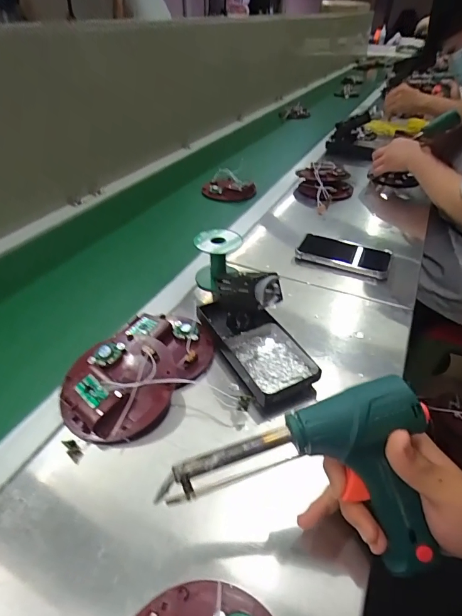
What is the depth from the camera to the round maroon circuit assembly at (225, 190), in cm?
85.3
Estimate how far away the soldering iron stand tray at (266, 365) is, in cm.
45.2
